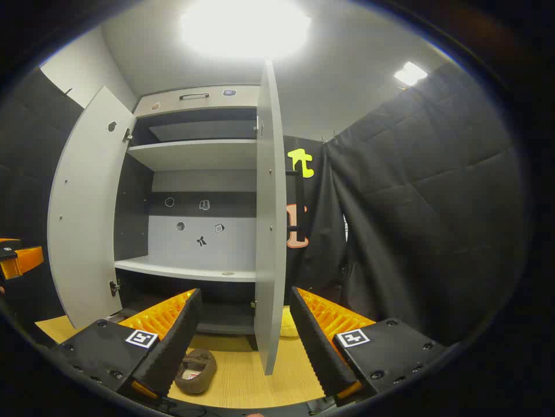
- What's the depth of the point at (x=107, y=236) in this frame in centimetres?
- Approximately 37.4 cm.
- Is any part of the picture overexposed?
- Yes, the large ceiling light at the top is blown out to white.
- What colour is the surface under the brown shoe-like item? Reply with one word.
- Yellow
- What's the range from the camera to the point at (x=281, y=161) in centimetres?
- That's 25.6 cm.
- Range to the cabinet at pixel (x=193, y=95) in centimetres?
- It's 52.3 cm away.
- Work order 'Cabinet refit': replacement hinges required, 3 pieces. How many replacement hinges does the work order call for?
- 3 pieces
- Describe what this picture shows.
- A wide fisheye view past a gripper's black and orange fingers shows a pale cabinet with its doors open and mostly bare shelves, with dark curtains around it.
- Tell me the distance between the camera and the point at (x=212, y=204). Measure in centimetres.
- Estimated at 74.7 cm.
